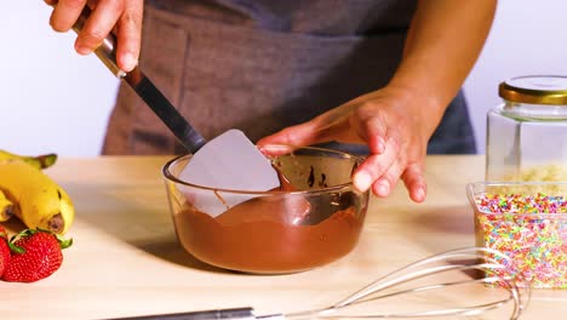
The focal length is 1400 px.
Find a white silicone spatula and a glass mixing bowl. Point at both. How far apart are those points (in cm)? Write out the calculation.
White silicone spatula: pixel (206, 158), depth: about 123.3 cm
Glass mixing bowl: pixel (271, 213), depth: about 116.3 cm
Offset in the image plane: about 7.4 cm
Depth offset = 123.3 - 116.3 = 7.0 cm
Straight-line distance = sqrt(offset in the image plane^2 + depth offset^2) = sqrt(7.4^2 + 7.0^2) = 10.2 cm
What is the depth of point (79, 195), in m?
1.434
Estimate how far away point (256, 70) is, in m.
1.650
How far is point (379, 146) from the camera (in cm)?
121.8
